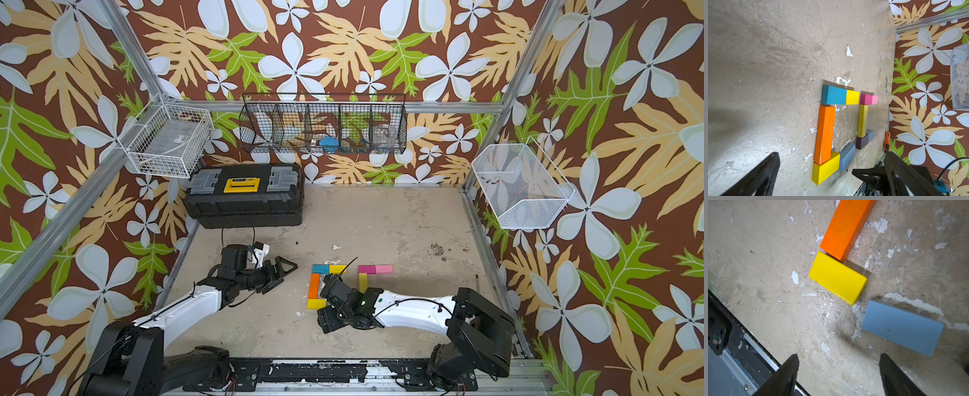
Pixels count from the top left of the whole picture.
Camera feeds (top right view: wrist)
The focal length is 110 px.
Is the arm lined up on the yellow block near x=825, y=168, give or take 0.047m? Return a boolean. False
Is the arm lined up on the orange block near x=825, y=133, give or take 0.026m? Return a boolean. False
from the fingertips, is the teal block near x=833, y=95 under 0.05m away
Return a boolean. False
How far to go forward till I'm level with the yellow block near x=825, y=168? 5.6cm
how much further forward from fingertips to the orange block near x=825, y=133 7.6cm
